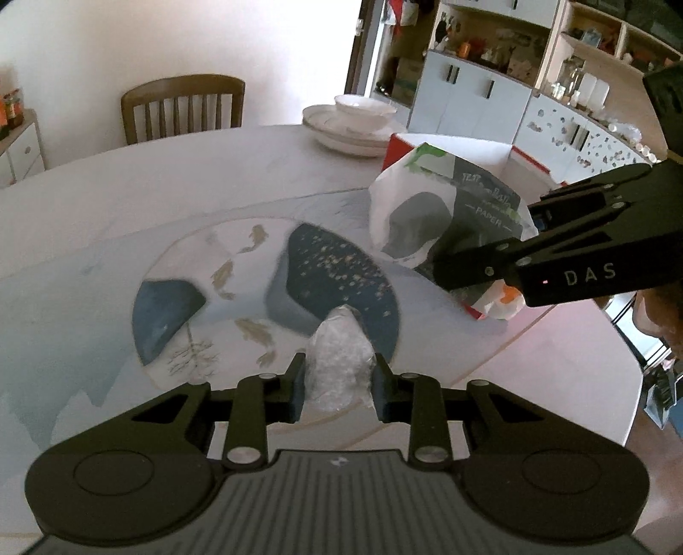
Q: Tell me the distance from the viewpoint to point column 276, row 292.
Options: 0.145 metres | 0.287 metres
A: 0.287 metres
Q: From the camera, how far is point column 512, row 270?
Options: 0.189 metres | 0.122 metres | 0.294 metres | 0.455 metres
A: 0.122 metres
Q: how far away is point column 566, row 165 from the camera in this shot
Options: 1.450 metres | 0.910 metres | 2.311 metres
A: 1.450 metres
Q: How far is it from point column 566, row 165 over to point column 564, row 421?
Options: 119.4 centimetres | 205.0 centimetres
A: 205.0 centimetres
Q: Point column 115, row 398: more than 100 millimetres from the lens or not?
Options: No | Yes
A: Yes
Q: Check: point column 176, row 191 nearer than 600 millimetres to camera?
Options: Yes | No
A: Yes
